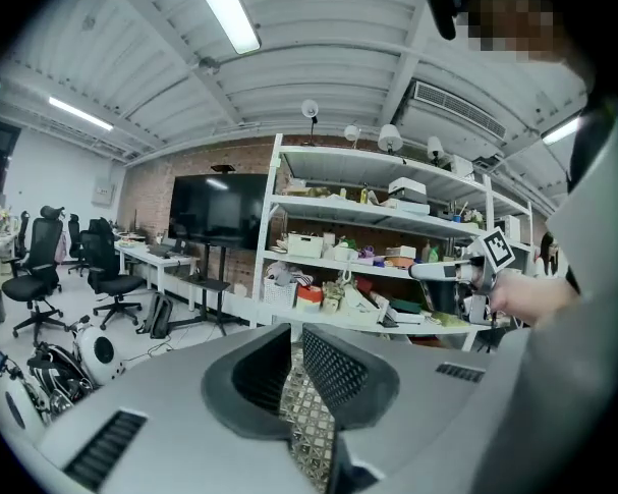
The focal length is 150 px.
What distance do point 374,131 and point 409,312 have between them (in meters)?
1.971

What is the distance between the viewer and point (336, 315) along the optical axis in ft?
3.730

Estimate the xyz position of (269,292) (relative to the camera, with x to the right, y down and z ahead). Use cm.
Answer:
(-30.4, 35.4, 112.8)

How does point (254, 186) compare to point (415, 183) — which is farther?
point (254, 186)

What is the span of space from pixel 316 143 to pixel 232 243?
1604 mm

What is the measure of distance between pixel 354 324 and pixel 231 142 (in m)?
2.738

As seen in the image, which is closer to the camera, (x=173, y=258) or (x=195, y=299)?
(x=173, y=258)

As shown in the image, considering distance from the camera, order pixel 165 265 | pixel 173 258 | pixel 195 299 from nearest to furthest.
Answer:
1. pixel 165 265
2. pixel 173 258
3. pixel 195 299

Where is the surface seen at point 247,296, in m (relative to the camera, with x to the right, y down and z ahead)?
(-0.781, 0.645, 1.829)

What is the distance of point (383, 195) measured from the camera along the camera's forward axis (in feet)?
5.360

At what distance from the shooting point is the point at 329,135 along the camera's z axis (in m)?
1.752

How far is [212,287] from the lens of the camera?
127.8 cm

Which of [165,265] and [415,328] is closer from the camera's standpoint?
[415,328]

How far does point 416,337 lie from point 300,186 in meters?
2.008

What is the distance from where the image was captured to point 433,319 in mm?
1091

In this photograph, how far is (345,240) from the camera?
48.34 inches

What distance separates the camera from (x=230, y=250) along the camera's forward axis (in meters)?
1.848

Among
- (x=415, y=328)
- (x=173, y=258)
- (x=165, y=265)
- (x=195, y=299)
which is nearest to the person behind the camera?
(x=415, y=328)

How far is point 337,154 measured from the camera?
1079 mm

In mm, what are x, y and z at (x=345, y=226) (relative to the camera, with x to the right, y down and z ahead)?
(412, -229, 1695)

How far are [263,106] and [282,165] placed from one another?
0.973m

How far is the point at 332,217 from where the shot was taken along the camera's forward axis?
156.0 centimetres

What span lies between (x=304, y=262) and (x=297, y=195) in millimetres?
562
